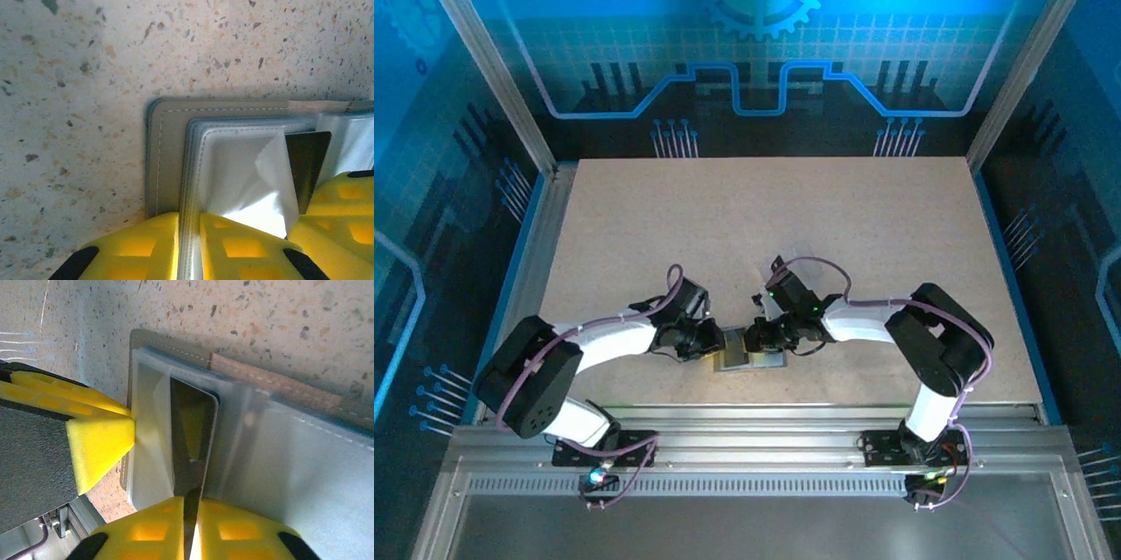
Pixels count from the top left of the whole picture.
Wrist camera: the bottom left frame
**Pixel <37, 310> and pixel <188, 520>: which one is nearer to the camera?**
It looks like pixel <188, 520> is nearer.

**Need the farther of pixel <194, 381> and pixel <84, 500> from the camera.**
Pixel <84, 500> sits farther back.

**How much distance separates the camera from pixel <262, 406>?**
I'd estimate 2.8 inches.

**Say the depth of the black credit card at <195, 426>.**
Around 3.5 inches.

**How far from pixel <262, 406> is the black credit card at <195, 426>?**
Roughly 1.1 inches in a straight line.

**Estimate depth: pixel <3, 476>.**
3.3 inches.

